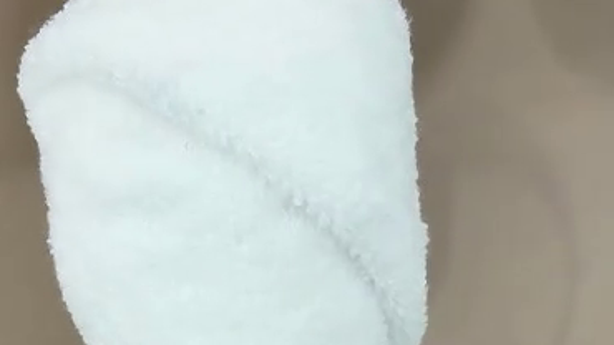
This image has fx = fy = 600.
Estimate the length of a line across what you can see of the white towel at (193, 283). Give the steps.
True size ~ 6.4 cm
Opposite edges: (63, 295), (425, 264)
Size in the image = sqrt((425 - 63)**2 + (295 - 264)**2) = 363 px
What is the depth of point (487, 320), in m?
0.183
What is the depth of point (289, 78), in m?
0.086
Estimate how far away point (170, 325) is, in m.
0.095
